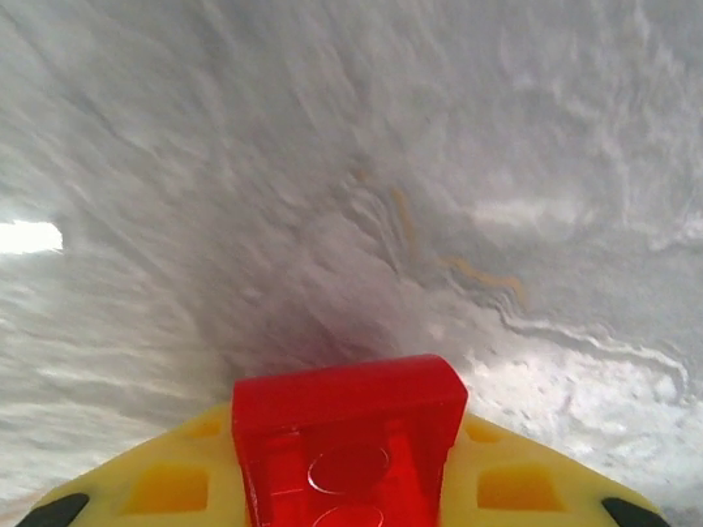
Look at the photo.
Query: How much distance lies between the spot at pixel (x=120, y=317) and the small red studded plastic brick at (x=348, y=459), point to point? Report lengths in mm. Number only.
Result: 43
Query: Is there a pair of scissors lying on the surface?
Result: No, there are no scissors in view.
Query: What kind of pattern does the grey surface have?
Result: marble-like streaks and veins
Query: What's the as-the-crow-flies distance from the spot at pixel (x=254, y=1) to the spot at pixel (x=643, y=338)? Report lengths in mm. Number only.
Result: 108
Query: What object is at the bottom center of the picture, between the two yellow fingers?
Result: a red plastic block
